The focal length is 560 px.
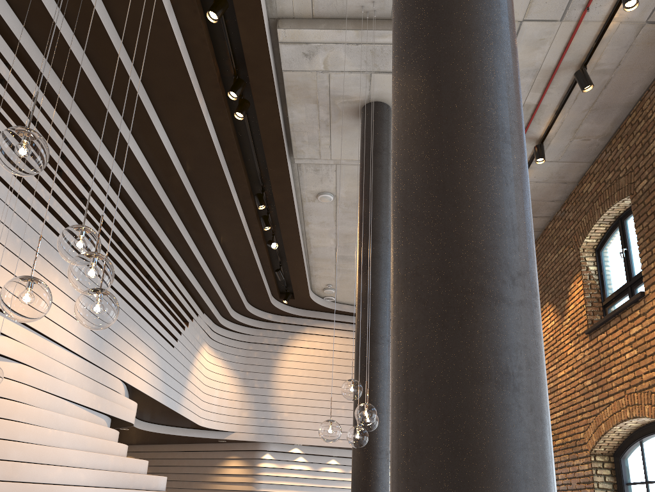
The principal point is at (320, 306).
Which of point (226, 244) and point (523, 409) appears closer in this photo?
point (523, 409)

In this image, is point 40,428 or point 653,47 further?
point 653,47

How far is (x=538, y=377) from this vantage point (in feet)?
4.20

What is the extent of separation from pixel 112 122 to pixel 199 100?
3.34ft

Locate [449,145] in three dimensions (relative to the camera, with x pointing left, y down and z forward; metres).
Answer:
(-0.33, -0.41, 1.44)

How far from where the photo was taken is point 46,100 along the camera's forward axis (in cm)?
580

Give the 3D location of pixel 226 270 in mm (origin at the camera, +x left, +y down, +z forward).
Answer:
(1845, -708, 10971)

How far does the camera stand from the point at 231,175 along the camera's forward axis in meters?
8.44

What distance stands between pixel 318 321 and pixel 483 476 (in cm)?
1299

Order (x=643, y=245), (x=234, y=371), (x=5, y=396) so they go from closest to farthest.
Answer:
(x=5, y=396)
(x=643, y=245)
(x=234, y=371)

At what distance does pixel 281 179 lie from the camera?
27.8 ft

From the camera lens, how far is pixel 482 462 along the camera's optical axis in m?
1.17

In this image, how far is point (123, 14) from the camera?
5485 mm

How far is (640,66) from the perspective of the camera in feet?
20.7

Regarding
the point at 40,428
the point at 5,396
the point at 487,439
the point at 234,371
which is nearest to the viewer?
the point at 487,439

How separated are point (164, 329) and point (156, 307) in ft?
1.55

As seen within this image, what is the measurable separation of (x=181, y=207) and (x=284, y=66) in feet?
10.2

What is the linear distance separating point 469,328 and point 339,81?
19.4 ft

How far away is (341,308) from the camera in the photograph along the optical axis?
13991 millimetres

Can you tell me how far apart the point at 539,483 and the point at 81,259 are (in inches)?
68.0

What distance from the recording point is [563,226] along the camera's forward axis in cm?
907

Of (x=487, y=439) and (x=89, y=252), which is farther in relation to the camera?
(x=89, y=252)

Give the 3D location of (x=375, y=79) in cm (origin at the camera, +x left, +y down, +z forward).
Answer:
(-62, -261, 649)
